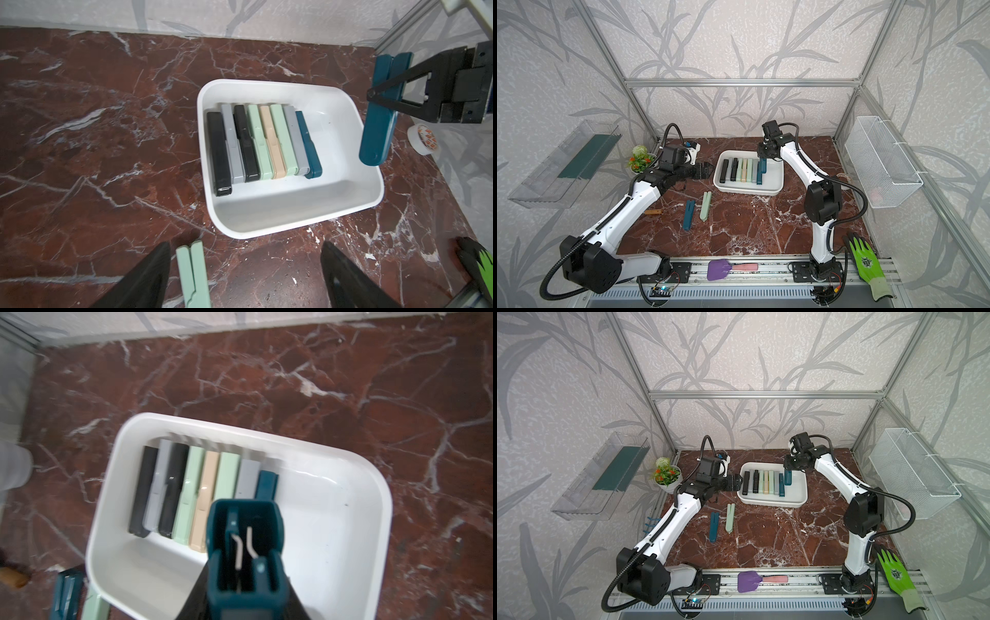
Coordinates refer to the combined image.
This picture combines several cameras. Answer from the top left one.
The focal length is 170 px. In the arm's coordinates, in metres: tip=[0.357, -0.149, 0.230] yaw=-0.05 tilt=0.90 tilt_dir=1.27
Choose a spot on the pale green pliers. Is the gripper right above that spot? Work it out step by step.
Pale green pliers: pixel (201, 277)
Spot straight below the gripper: (205, 236)
Gap right in the picture ~ -0.004 m
Gap up in the picture ~ -0.049 m
Picture right, in the arm's axes = (cos(yaw), sin(yaw)) = (cos(-0.05), sin(-0.05)) = (0.999, -0.050)
Picture up, in the arm's axes = (-sin(yaw), cos(yaw)) = (0.050, 0.999)
Move = gap right * picture right + gap up * picture up = -0.004 * (0.999, -0.050) + (-0.049) * (0.050, 0.999) = (-0.006, -0.049) m
Target = tip + move = (0.357, -0.149) + (-0.006, -0.049) = (0.351, -0.198) m
Distance to move = sqrt((-0.006)**2 + (-0.049)**2) = 0.049 m
Lined up (within 0.02 m)? 0.049 >= 0.02, so no
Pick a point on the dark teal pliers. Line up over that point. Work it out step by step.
Dark teal pliers: pixel (379, 117)
Spot straight below the gripper: (205, 236)
Gap right in the picture ~ 0.205 m
Gap up in the picture ~ 0.145 m
Picture right, in the arm's axes = (cos(yaw), sin(yaw)) = (cos(-0.05), sin(-0.05)) = (0.999, -0.050)
Picture up, in the arm's axes = (-sin(yaw), cos(yaw)) = (0.050, 0.999)
Move = gap right * picture right + gap up * picture up = 0.205 * (0.999, -0.050) + 0.145 * (0.050, 0.999) = (0.212, 0.135) m
Target = tip + move = (0.357, -0.149) + (0.212, 0.135) = (0.569, -0.014) m
Distance to move = sqrt(0.212**2 + 0.135**2) = 0.251 m
Lined up before the move (within 0.02 m)? 0.251 >= 0.02, so no
